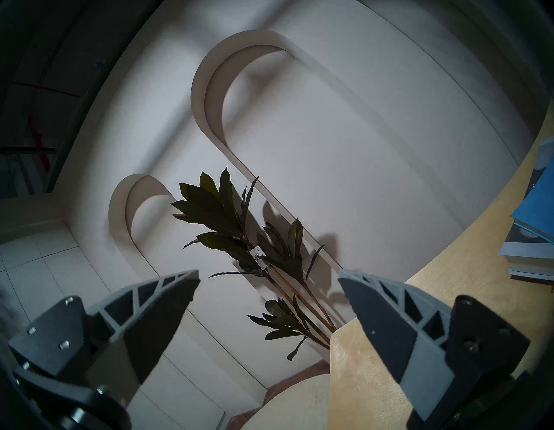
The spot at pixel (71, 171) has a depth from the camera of 175.0 centimeters.
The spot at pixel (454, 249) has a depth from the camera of 37.3 centimeters.
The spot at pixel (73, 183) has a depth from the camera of 175.8 centimeters.
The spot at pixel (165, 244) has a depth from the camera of 178.9 centimeters.
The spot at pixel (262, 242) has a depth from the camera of 119.2 centimeters.
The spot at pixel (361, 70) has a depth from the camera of 108.2 centimeters.
